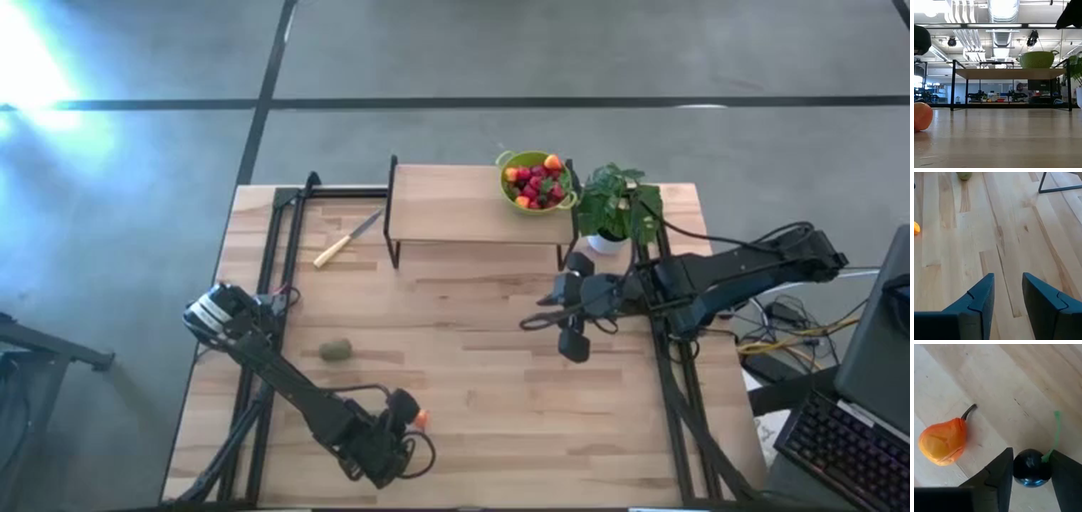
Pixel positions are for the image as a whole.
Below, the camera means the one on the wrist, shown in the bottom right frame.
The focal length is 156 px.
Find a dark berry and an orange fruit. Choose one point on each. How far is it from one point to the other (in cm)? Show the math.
Dark berry: at (1029, 467), depth: about 9.5 cm
Orange fruit: at (942, 441), depth: about 10.1 cm
Gap in the image plane: about 5.8 cm
Depth gap = 10.1 - 9.5 = 0.6 cm
Total distance = sqrt(gap in the image plane^2 + depth gap^2) = sqrt(5.8^2 + 0.6^2) = 5.8 cm
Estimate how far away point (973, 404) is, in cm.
11.9
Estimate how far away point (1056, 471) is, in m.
0.089
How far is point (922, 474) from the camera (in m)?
0.137
